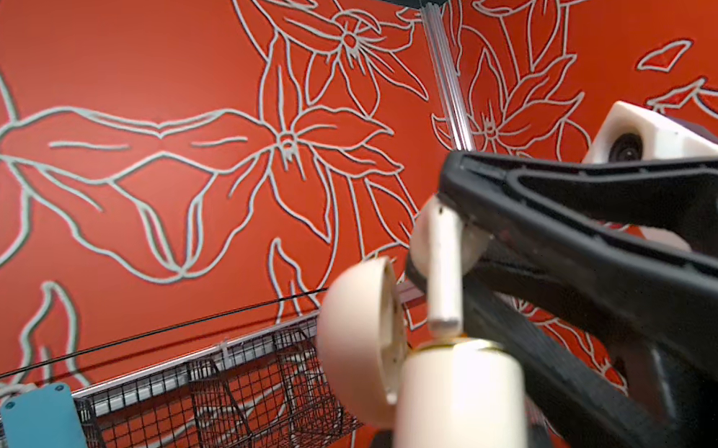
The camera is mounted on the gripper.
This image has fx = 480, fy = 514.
Estimate the distance from the camera to point (430, 138). No need to be exact.
Answer:
99 cm
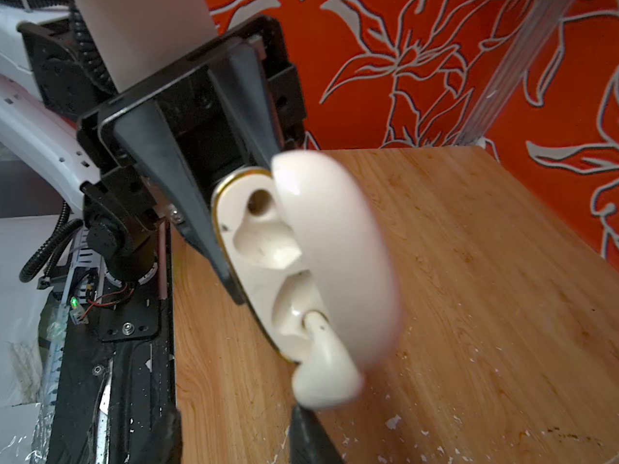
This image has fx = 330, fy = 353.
Estimate the distance from the camera to point (610, 164). No need to be exact.
Answer:
69 cm
